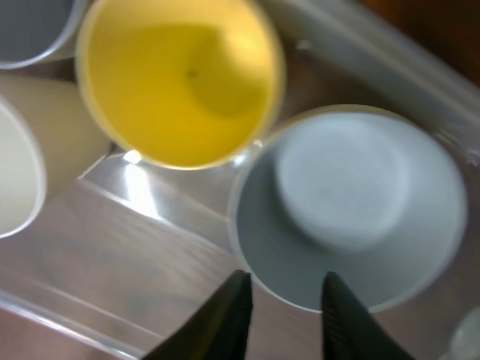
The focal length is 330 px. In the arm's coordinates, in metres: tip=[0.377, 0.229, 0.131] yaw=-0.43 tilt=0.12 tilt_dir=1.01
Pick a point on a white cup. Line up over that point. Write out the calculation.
White cup: at (38, 141)
Going straight down, the gripper lands at: (281, 175)
Gap right in the picture ≈ -0.101 m
Gap up in the picture ≈ 0.036 m
Picture right, in the arm's axes = (cos(yaw), sin(yaw)) = (cos(-0.43), sin(-0.43)) = (0.909, -0.417)
Picture up, in the arm's axes = (-sin(yaw), cos(yaw)) = (0.417, 0.909)
Move = gap right × picture right + gap up × picture up = -0.101 × (0.909, -0.417) + 0.036 × (0.417, 0.909) = (-0.077, 0.075) m
New position = tip + move = (0.377, 0.229) + (-0.077, 0.075) = (0.300, 0.304) m
Distance to move = √((-0.077)² + 0.075²) = 0.107 m
Lined up before moving (within 0.02 m)? 0.107 ≥ 0.02, so no
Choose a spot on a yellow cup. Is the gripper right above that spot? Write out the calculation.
Yellow cup: at (180, 61)
Going straight down, the gripper lands at: (281, 175)
Gap right in the picture ≈ -0.058 m
Gap up in the picture ≈ 0.070 m
Picture right, in the arm's axes = (cos(yaw), sin(yaw)) = (cos(-0.43), sin(-0.43)) = (0.909, -0.417)
Picture up, in the arm's axes = (-sin(yaw), cos(yaw)) = (0.417, 0.909)
Move = gap right × picture right + gap up × picture up = -0.058 × (0.909, -0.417) + 0.070 × (0.417, 0.909) = (-0.024, 0.088) m
New position = tip + move = (0.377, 0.229) + (-0.024, 0.088) = (0.353, 0.317) m
Distance to move = √((-0.024)² + 0.088²) = 0.091 m
Lined up (within 0.02 m)? 0.091 ≥ 0.02, so no
